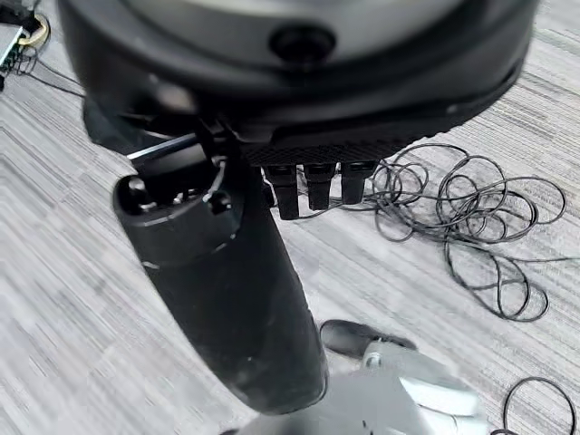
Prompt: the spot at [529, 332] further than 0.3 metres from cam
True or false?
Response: True

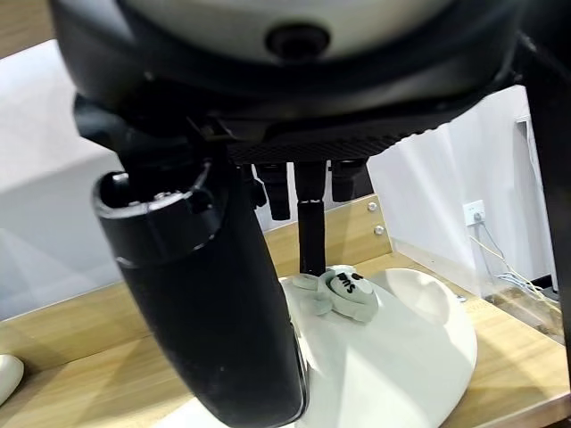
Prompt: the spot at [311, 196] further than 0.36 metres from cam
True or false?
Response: False

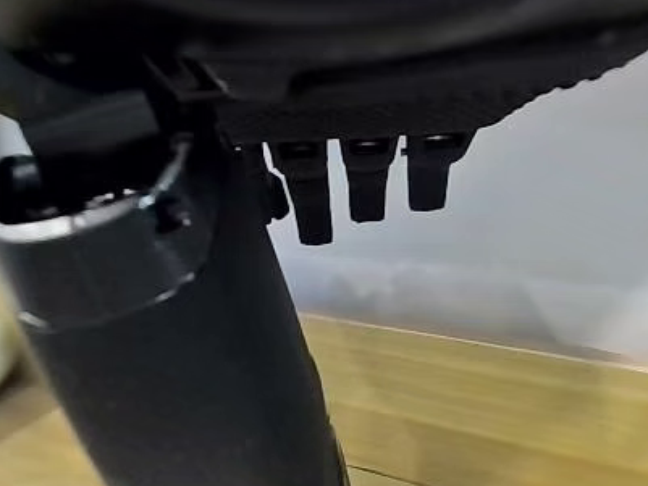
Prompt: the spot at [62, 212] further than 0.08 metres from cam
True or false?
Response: False

